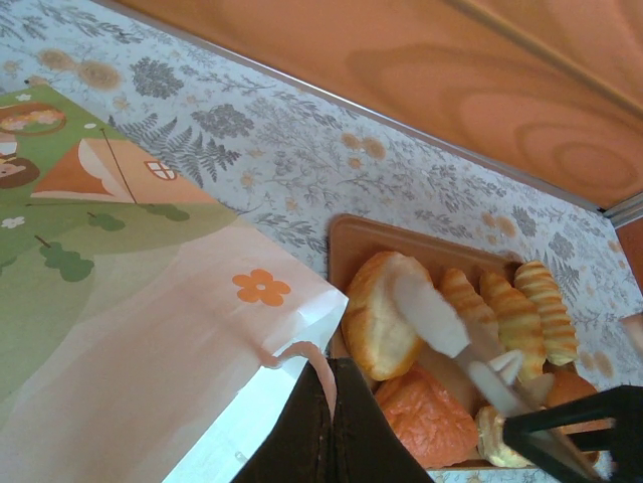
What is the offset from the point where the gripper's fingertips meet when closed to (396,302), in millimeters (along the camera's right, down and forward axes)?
(70, 27, 286)

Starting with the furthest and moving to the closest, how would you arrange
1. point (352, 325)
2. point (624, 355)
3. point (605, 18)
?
point (624, 355)
point (605, 18)
point (352, 325)

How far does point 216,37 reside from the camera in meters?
0.539

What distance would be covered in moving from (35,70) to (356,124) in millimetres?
390

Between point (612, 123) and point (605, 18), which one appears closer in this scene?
point (605, 18)

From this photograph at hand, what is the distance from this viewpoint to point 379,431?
60mm

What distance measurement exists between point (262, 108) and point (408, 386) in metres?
0.376

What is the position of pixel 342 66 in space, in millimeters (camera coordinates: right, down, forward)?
(30, -259, 583)

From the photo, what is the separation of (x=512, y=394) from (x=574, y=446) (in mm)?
43

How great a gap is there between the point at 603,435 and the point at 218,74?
0.526m

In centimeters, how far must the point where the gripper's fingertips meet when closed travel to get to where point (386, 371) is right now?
30.1

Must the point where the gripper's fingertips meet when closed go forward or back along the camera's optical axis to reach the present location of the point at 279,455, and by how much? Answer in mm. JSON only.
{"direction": "back", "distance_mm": 41}

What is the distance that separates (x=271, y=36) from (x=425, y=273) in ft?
1.263

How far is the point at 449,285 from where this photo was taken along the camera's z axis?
1.565 ft

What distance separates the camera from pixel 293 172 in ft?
1.586

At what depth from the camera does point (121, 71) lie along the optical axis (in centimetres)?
43.5

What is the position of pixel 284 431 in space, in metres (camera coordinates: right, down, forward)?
(-0.006, 0.029, 0.060)

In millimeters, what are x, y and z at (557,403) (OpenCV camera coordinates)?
(275, 190, 455)

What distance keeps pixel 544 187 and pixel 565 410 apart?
654 millimetres

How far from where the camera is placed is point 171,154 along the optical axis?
0.416 metres

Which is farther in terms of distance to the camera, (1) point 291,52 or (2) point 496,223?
(2) point 496,223

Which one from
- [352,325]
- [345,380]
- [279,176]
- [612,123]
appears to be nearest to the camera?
[345,380]

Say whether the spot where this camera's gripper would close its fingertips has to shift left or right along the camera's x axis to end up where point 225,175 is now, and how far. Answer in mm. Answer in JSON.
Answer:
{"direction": "left", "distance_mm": 109}

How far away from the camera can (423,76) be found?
23.56 inches

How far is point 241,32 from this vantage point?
53.8 cm

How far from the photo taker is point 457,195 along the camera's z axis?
617 mm

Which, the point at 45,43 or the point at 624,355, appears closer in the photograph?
the point at 45,43
